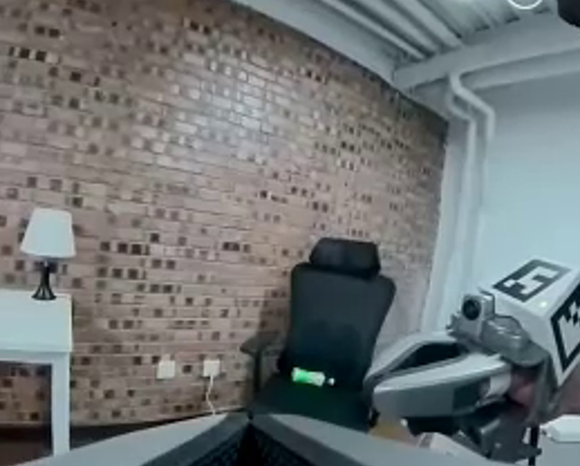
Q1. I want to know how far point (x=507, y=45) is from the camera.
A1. 180.6cm

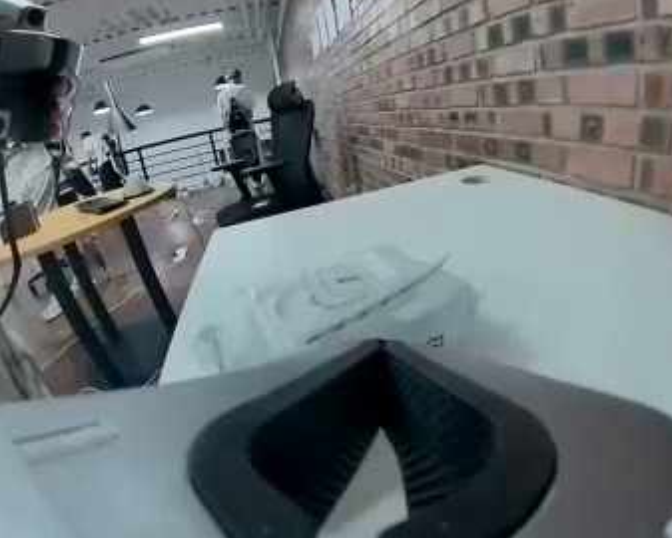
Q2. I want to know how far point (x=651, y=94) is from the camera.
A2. 21.0cm

